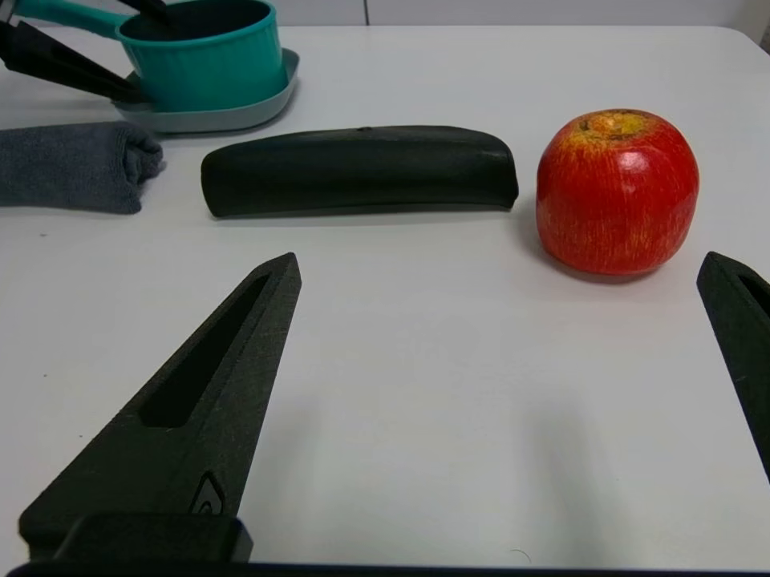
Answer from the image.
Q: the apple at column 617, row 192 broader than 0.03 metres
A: yep
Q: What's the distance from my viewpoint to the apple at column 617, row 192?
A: 23.0 centimetres
